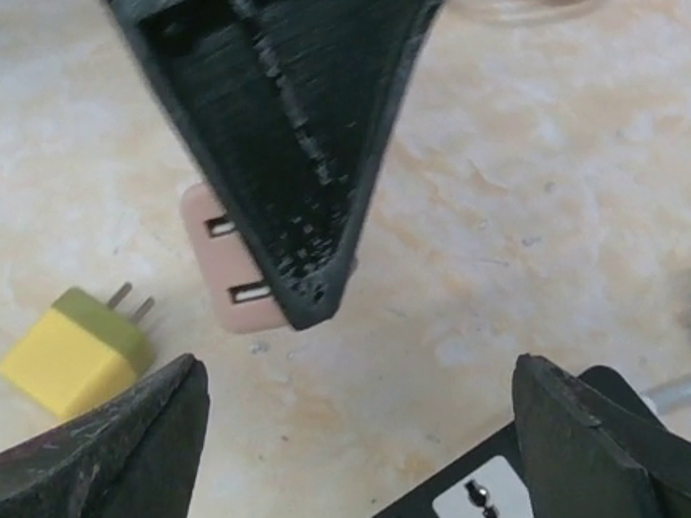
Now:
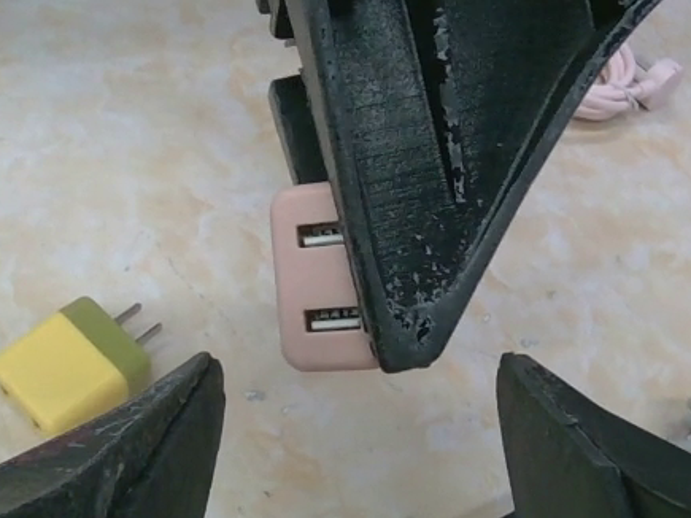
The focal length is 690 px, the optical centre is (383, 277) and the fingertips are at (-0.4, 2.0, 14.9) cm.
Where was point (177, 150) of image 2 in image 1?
[144, 124]
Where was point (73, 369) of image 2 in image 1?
[74, 358]
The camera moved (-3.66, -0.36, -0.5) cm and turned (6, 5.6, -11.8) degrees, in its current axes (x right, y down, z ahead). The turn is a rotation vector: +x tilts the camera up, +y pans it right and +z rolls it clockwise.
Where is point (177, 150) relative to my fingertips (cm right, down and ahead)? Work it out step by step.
In image 1: (144, 124)
Lens distortion: small
With the camera's turn undone = (144, 124) rotated by (-6, -5.6, 11.8) degrees = (102, 141)
Parallax in x = 102 − 177 = -75 px
Pixels from centre = 102 − 383 = -281 px
Depth = (focal length × move right − pixels from centre × move ahead) / parallax = (690 × (-3.66) − (-281) × (-0.5)) / (-75) = (-2525.4 − 140.5) / (-75) = -2665.9 / (-75) = 35.5 cm
Right of the camera = (x − centre x) × depth / focal length = (177 − 383) × 35.5 / 690 = -10.6 cm
Down from the camera = (y − centre y) × depth / focal length = (150 − 277) × 35.5 / 690 = -6.5 cm
Offset = (right, down, depth) − fingertips = (-10.6, -6.5, 35.5) − (-0.4, 2.0, 14.9) = (-10.2, -8.5, 20.6) cm
Between the fingers? no
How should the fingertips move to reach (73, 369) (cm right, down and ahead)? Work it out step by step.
In image 1: (74, 358)
Lens distortion: small
With the camera's turn undone = (74, 358) rotated by (-6, -5.6, 11.8) degrees = (-34, 361)
Parallax in x = -34 − 73 = -107 px
Pixels from centre = -34 − 383 = -417 px
Depth = (focal length × move right − pixels from centre × move ahead) / parallax = (690 × (-3.66) − (-417) × (-0.5)) / (-107) = (-2525.4 − 208.5) / (-107) = -2733.9 / (-107) = 25.6 cm
Right of the camera = (x − centre x) × depth / focal length = (73 − 383) × 25.6 / 690 = -11.5 cm
Down from the camera = (y − centre y) × depth / focal length = (369 − 277) × 25.6 / 690 = 3.4 cm
Offset = (right, down, depth) − fingertips = (-11.5, 3.4, 25.6) − (-0.4, 2.0, 14.9) = (-11.1, 1.4, 10.7) cm
Between the fingers? no
